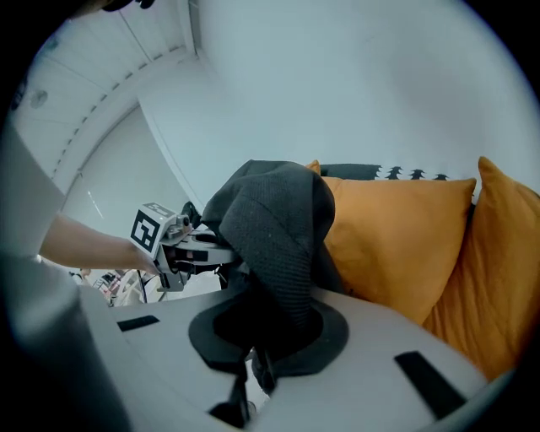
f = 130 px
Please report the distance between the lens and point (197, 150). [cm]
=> 158.7 cm
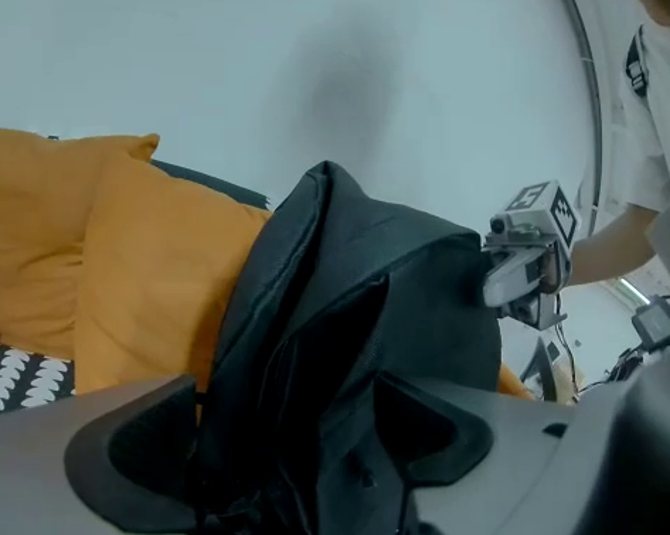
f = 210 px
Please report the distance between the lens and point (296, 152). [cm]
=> 44.6 cm
